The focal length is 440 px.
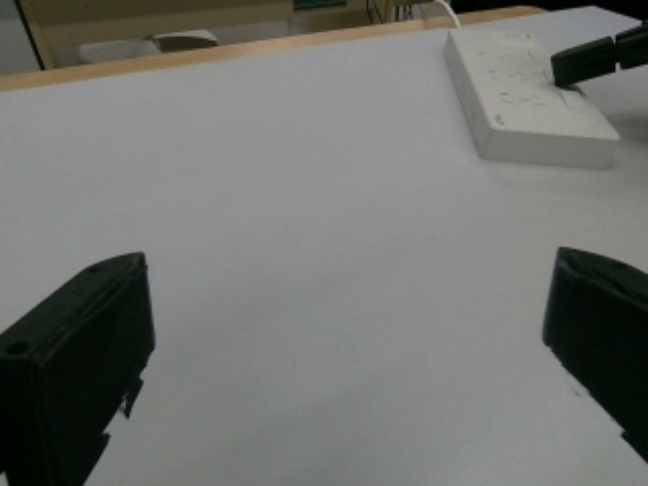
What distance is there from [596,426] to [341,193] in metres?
0.174

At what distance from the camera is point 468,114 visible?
356 mm

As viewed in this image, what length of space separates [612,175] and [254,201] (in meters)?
0.246

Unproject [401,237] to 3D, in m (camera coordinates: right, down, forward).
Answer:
(0.043, -0.003, 0.250)

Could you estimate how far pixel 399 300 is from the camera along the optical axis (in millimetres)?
216

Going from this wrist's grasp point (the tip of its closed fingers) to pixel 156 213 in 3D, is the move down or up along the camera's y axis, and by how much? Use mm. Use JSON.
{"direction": "up", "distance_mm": 25}

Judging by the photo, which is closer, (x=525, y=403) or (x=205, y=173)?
(x=525, y=403)

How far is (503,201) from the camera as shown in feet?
0.926

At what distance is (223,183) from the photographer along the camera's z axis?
0.919ft

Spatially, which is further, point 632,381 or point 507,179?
point 507,179

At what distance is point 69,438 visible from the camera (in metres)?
0.062

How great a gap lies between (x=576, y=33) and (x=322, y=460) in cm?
59.8

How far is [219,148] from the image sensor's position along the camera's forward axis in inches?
12.19

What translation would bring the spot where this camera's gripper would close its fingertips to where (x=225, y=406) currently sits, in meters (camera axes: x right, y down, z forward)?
(-0.043, 0.057, 0.057)

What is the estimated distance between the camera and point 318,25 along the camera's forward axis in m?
1.549

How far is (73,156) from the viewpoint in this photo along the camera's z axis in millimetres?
292

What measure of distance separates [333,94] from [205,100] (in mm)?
110

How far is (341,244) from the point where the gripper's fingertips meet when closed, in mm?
130

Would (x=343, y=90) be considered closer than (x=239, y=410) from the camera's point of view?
No

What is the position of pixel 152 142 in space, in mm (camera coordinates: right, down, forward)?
(-124, -72, 311)

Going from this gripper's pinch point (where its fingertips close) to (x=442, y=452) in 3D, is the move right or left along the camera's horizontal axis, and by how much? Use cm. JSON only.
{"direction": "right", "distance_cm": 4.0}

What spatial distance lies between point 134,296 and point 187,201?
193 millimetres

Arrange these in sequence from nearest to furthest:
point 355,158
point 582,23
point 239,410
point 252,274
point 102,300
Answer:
1. point 102,300
2. point 239,410
3. point 252,274
4. point 355,158
5. point 582,23

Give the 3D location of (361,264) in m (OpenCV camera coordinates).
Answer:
(0.019, 0.011, 0.233)

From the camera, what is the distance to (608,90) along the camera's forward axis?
1.386ft

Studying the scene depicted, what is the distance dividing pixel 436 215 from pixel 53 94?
327mm

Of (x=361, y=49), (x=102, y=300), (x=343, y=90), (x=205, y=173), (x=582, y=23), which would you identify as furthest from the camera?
(x=582, y=23)
